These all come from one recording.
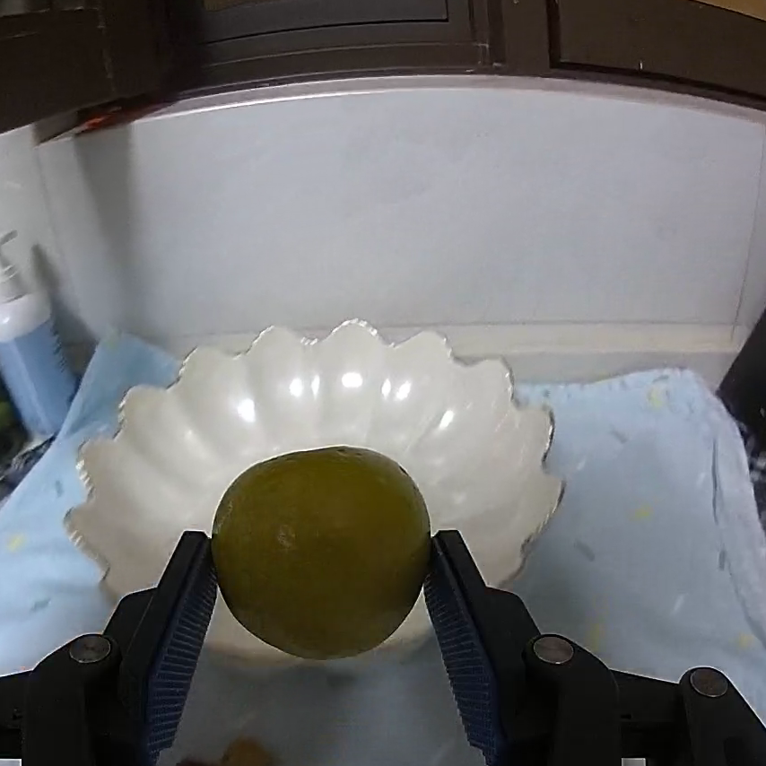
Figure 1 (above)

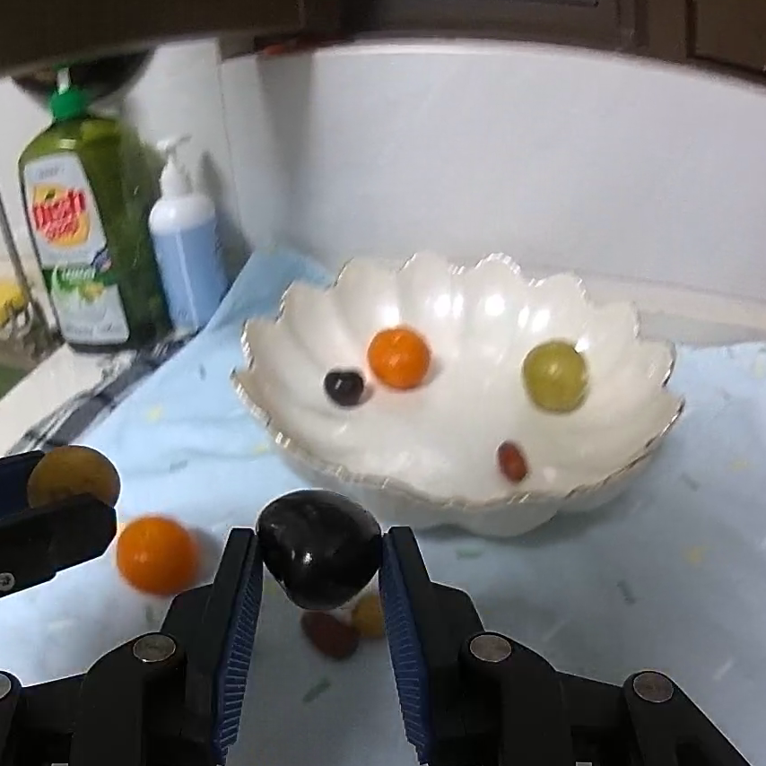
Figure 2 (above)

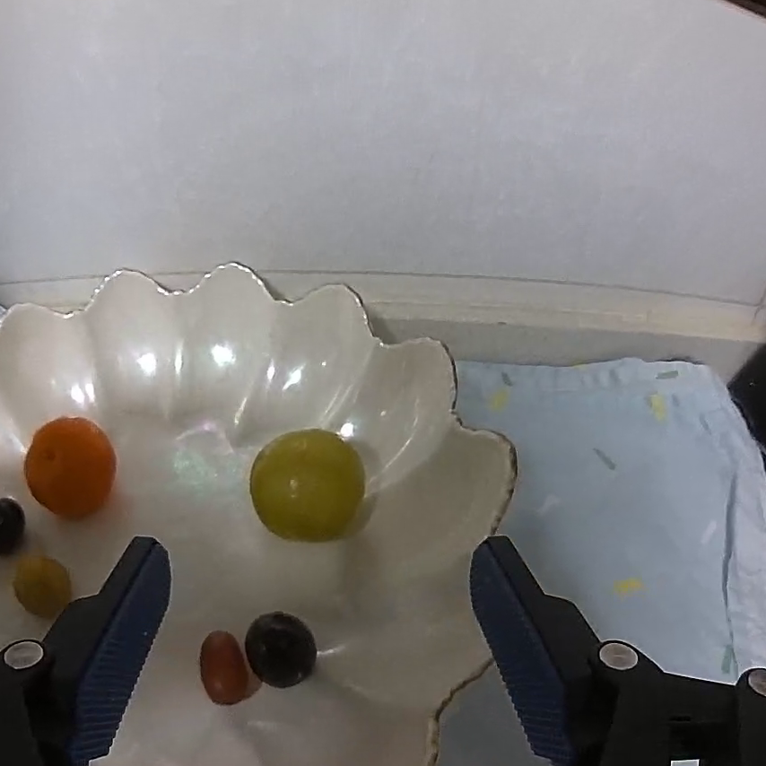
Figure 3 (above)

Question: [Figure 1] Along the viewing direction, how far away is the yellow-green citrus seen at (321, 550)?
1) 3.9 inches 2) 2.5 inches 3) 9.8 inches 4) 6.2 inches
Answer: 1

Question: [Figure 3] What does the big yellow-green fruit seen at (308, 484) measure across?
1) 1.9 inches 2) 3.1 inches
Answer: 1

